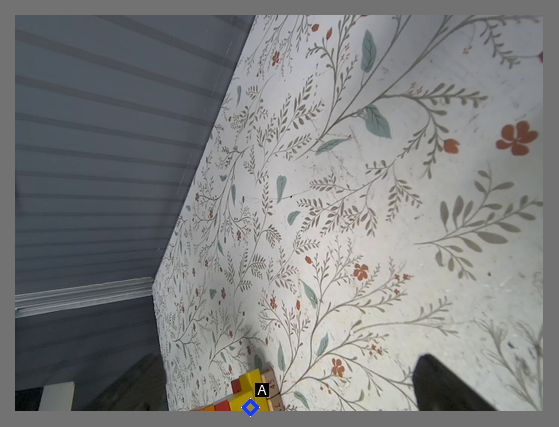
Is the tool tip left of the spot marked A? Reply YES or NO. NO.
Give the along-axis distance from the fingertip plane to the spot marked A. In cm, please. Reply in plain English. 10.8 centimeters or so.
